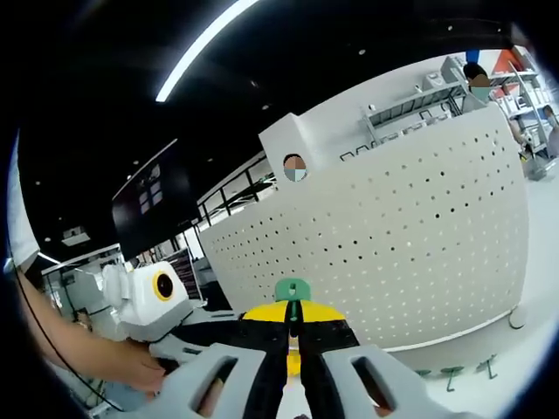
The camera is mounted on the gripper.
Say the depth of the spot at pixel x=412, y=86. Answer in m. Answer: Approximately 1.755 metres.
The spot at pixel x=363, y=286 is how far from the camera in m? Answer: Approximately 0.266 metres.
In this image, which is closer: the spot at pixel x=289, y=127 or the spot at pixel x=389, y=175? Answer: The spot at pixel x=389, y=175.
The spot at pixel x=289, y=127 is how far from the spot at pixel x=412, y=86 in m? Answer: Approximately 2.080 metres.
please estimate depth for the spot at pixel x=148, y=243
Answer in m. Answer: Approximately 0.636 metres.
What is the Euclidean distance between the spot at pixel x=396, y=151 and the spot at pixel x=148, y=243 in m? Answer: Approximately 0.903 metres.
